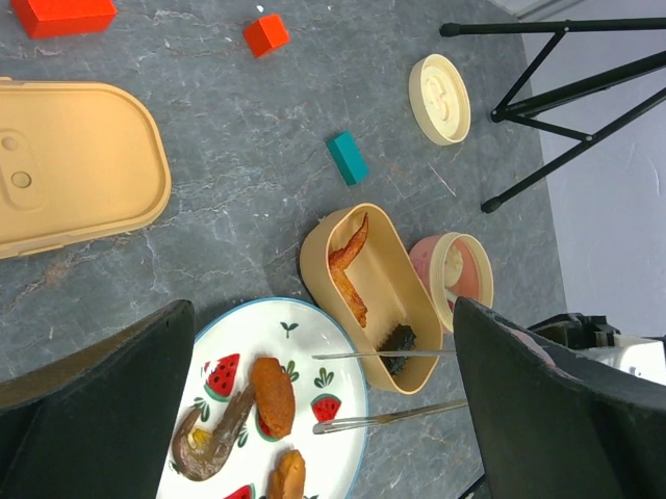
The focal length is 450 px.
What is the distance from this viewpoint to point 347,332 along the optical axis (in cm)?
40.9

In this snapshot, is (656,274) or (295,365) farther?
(656,274)

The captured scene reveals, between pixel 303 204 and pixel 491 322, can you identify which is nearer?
pixel 491 322

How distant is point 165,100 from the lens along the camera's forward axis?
1.109 ft

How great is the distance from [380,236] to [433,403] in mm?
220

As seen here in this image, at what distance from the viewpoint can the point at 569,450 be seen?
7.7 centimetres

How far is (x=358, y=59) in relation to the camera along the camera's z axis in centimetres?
50.4

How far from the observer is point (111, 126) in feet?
0.983

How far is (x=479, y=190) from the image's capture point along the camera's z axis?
0.663 metres

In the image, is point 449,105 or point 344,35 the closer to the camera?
point 344,35

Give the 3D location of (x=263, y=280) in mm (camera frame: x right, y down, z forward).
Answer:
(-59, 26, 382)

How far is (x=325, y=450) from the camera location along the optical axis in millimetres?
396

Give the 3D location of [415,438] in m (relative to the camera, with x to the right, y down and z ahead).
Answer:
(0.092, 0.210, 0.498)

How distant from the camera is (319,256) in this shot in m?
0.381

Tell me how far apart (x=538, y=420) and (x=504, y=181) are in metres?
0.695

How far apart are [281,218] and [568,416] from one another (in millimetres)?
341

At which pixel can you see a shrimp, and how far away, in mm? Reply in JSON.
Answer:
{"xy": [215, 442], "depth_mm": 322}

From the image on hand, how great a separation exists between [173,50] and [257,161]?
10.7cm
